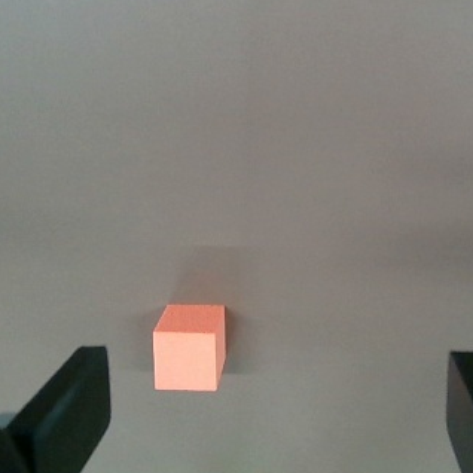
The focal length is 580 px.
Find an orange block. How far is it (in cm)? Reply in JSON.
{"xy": [191, 329], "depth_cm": 56.1}
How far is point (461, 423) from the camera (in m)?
0.134
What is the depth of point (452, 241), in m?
0.594
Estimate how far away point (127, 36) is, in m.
0.543
